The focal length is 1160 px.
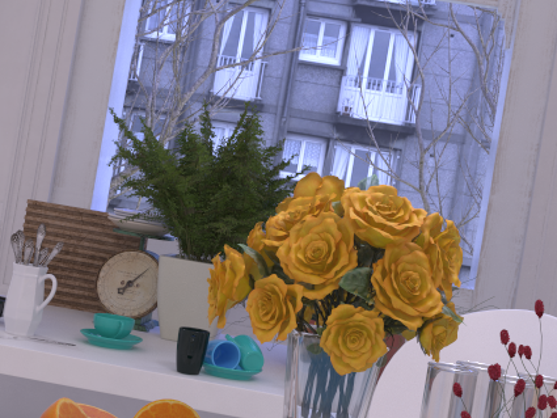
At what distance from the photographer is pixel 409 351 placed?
1793mm

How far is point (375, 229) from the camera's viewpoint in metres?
0.98

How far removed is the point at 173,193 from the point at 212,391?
562 mm

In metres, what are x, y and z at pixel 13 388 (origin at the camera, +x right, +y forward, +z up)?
(-0.69, 3.04, -0.47)

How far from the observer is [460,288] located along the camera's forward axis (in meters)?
2.99

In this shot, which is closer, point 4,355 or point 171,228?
point 4,355

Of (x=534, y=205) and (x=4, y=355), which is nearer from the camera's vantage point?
(x=4, y=355)

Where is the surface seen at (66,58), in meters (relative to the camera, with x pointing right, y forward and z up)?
(-0.56, 3.04, 0.40)

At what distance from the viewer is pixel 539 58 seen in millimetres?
2982

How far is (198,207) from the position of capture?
2.41 meters

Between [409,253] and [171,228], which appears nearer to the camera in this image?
[409,253]

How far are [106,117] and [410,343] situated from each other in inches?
59.4

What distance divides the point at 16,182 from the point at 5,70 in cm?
30

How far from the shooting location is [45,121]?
304cm

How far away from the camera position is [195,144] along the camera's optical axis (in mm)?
2321

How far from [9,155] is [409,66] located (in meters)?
3.60

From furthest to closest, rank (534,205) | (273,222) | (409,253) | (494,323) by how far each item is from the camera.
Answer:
1. (534,205)
2. (494,323)
3. (273,222)
4. (409,253)

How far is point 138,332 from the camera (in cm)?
249

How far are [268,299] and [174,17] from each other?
217 inches

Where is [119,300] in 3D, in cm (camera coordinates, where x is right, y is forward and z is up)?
(-35, 254, -20)

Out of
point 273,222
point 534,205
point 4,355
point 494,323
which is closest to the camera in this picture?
point 273,222

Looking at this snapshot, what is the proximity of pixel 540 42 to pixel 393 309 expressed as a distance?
6.94ft

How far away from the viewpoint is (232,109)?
637 cm
